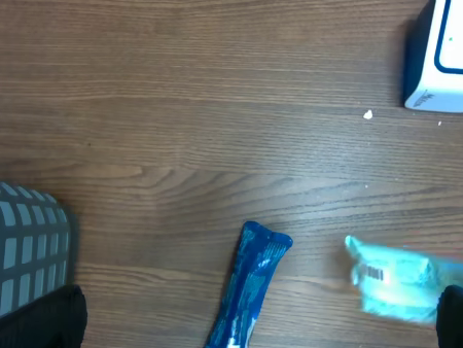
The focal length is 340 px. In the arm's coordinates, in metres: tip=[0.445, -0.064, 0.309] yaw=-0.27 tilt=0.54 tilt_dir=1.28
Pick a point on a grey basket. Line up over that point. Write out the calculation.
Grey basket: pixel (0, 227)
Spot straight below the gripper: (252, 238)
Error right in the picture: about -0.196 m
Error up in the picture: about 0.015 m
Picture right, in the arm's axes = (cos(yaw), sin(yaw)) = (cos(-0.27), sin(-0.27)) = (0.964, -0.267)
Picture up, in the arm's axes = (-sin(yaw), cos(yaw)) = (0.267, 0.964)
Move = error right * picture right + error up * picture up = -0.196 * (0.964, -0.267) + 0.015 * (0.267, 0.964) = (-0.185, 0.067) m
Goal = tip + move = (0.445, -0.064) + (-0.185, 0.067) = (0.260, 0.003) m
Length of the move = sqrt((-0.185)^2 + 0.067^2) = 0.197 m
Lined up to begin with (within 0.02 m)? 0.197 >= 0.02, so no
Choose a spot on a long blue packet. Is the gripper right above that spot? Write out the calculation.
Long blue packet: pixel (265, 245)
Spot straight below the gripper: (252, 238)
Error right in the picture: about 0.014 m
Error up in the picture: about -0.007 m
Picture right, in the arm's axes = (cos(yaw), sin(yaw)) = (cos(-0.27), sin(-0.27)) = (0.964, -0.267)
Picture up, in the arm's axes = (-sin(yaw), cos(yaw)) = (0.267, 0.964)
Move = error right * picture right + error up * picture up = 0.014 * (0.964, -0.267) + (-0.007) * (0.267, 0.964) = (0.012, -0.010) m
Goal = tip + move = (0.445, -0.064) + (0.012, -0.010) = (0.457, -0.074) m
Length of the move = sqrt(0.012^2 + (-0.010)^2) = 0.016 m
Lined up (within 0.02 m)? 0.016 < 0.02, so yes
